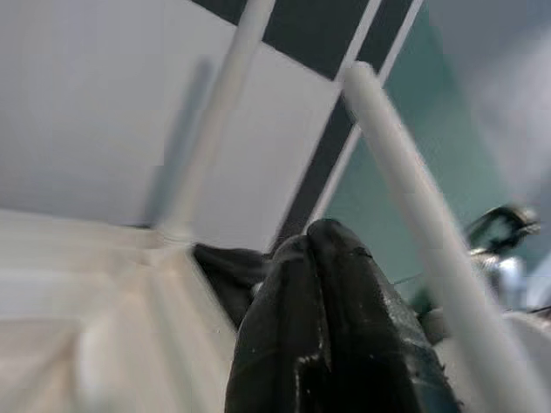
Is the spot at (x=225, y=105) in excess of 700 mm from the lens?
no
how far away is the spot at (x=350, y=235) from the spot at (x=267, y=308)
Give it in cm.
3 cm
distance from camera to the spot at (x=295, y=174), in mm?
598 mm
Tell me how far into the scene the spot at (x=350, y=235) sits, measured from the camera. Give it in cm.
8 cm
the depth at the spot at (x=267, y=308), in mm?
66 mm
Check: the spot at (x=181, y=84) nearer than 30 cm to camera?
no
